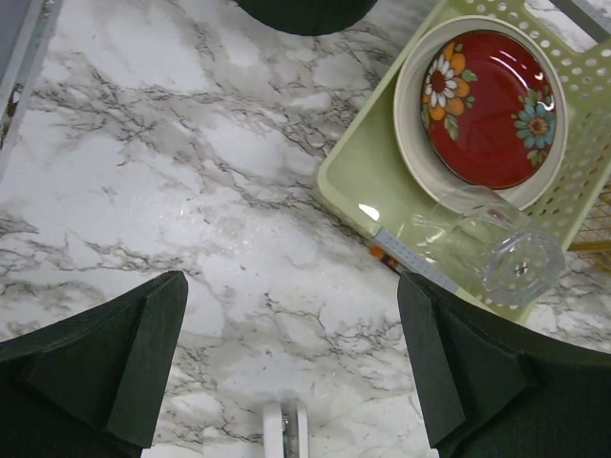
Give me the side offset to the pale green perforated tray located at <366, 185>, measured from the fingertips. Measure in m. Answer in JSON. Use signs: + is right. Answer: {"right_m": 0.06}
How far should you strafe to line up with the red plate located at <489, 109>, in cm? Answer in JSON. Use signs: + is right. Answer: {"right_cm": 19}
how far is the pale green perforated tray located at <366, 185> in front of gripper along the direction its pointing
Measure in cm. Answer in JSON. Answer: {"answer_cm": 20}
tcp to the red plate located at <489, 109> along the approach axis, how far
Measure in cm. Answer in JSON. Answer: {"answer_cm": 27}
